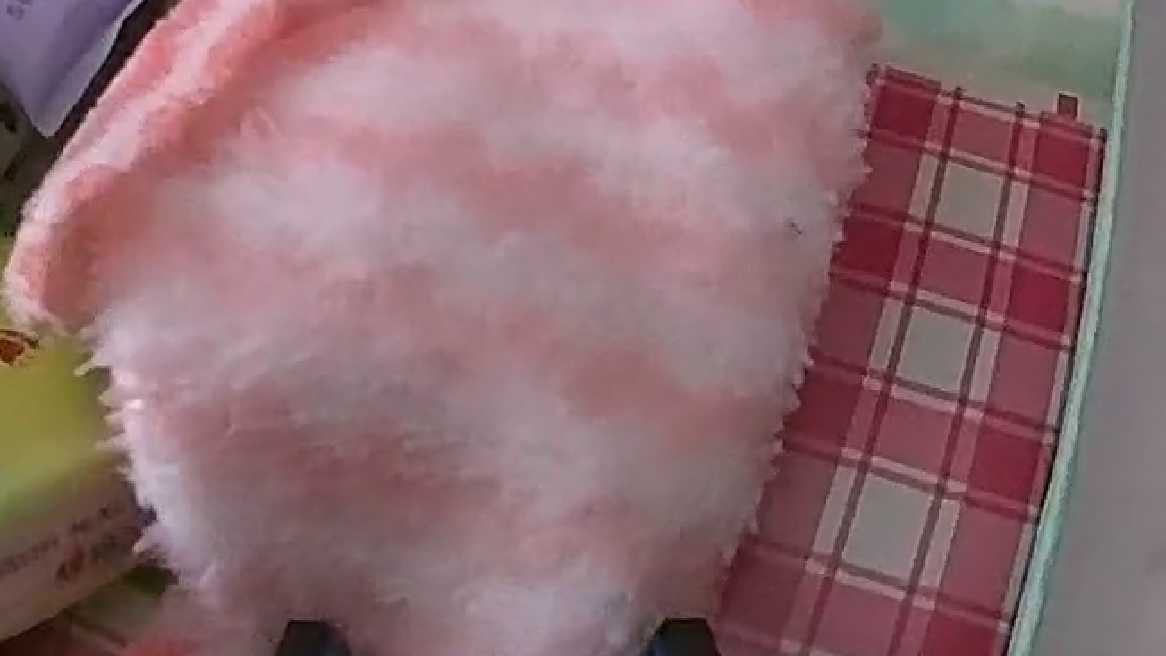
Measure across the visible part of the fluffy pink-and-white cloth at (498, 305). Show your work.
True span ≈ 9.2 cm
Edges: (58, 164), (790, 400)
Span in pixels = √((790 − 58)² + (400 − 164)²) = 769 px
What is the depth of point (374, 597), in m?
0.11
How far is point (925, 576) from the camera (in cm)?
13.0
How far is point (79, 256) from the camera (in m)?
0.12
